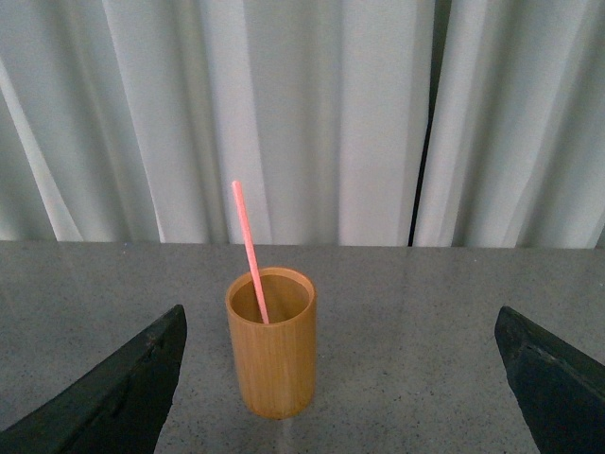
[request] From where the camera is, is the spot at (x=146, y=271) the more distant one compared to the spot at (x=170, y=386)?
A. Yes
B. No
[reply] A.
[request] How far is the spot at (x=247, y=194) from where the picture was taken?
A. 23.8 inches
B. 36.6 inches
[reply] A.
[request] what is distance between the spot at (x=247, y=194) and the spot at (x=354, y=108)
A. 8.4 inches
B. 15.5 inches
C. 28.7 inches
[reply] A.
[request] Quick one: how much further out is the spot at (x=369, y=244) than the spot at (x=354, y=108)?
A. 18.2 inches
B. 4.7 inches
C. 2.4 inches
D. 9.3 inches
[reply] B.
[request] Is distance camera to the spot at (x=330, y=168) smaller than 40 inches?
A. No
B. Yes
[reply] B.
